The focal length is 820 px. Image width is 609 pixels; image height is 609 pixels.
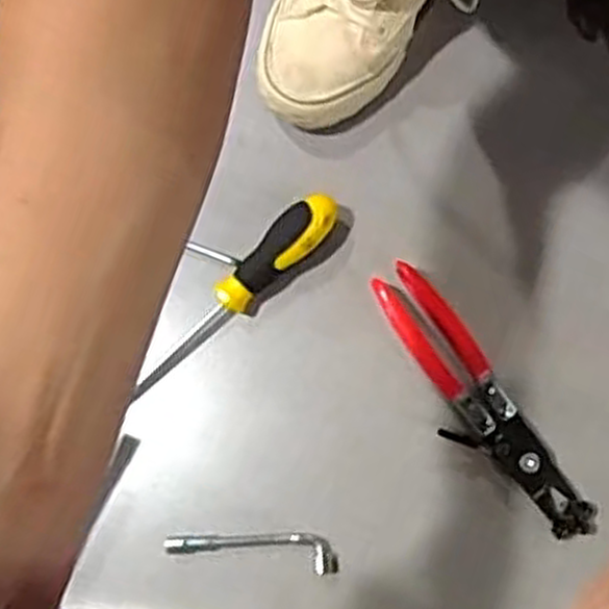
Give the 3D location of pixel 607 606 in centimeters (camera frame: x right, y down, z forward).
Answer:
(7.3, 7.3, 18.6)

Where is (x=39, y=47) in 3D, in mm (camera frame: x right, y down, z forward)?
(-88, -88, 303)

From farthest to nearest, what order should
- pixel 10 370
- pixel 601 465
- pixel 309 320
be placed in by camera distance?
pixel 309 320, pixel 601 465, pixel 10 370

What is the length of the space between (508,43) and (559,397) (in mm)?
270

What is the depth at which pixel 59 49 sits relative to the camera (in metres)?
0.302

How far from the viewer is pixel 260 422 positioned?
588 millimetres

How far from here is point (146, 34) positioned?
30.6 centimetres

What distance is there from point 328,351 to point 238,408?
74 millimetres

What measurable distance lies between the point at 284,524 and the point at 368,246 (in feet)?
0.666

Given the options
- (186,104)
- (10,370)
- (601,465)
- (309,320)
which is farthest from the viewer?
(309,320)

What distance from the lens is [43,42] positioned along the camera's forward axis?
0.996ft

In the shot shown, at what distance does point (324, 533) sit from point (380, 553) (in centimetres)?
4.1

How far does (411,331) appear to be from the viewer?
568 millimetres

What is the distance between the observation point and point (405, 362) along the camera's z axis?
0.577 metres

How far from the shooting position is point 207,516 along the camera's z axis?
1.878ft

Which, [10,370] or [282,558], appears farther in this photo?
[282,558]

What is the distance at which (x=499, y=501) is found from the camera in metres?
0.542

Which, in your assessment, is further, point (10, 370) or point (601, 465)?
point (601, 465)

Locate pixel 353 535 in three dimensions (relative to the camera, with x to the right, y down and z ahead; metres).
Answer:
(0.035, 0.157, 0.558)

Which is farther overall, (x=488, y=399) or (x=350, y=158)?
(x=350, y=158)

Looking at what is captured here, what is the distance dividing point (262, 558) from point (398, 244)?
0.237 m

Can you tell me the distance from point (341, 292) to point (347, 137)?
11.4cm

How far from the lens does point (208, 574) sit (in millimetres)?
564
